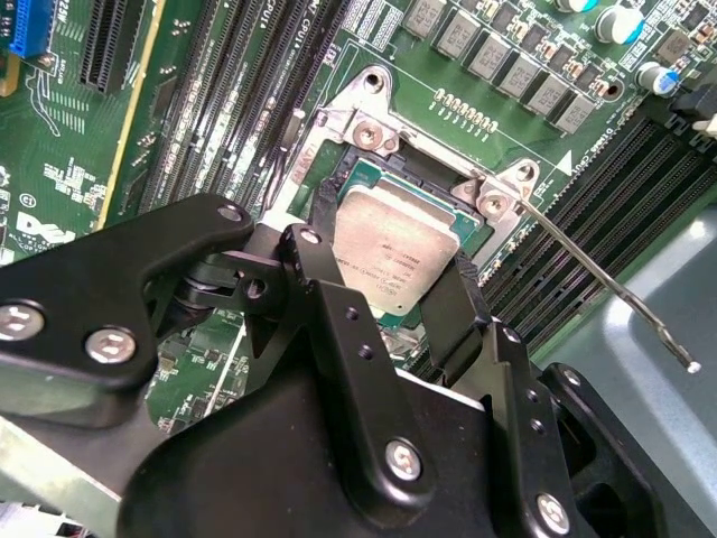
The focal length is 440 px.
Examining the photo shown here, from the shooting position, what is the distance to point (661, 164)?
137mm

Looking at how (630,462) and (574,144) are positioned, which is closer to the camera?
(630,462)

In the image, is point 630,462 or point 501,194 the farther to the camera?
point 501,194

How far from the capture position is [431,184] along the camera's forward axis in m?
0.142

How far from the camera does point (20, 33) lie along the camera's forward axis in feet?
0.361

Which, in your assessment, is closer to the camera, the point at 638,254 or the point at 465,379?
the point at 465,379

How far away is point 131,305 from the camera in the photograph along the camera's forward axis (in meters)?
0.069

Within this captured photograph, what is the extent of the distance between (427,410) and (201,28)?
0.366 feet

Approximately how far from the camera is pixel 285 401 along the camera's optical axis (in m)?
0.071

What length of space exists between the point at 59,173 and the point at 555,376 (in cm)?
15.9

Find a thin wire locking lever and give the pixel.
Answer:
[594, 263]

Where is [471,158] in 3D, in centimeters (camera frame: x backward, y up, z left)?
(-13.9, 3.4, -3.6)

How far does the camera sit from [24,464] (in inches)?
2.26

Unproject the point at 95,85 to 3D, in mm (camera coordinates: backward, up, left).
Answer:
(-117, 48, 70)

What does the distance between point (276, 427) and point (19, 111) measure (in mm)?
129

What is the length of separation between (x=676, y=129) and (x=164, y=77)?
0.137 meters

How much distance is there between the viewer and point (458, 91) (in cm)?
12.8

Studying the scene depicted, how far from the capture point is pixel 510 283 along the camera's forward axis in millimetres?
165
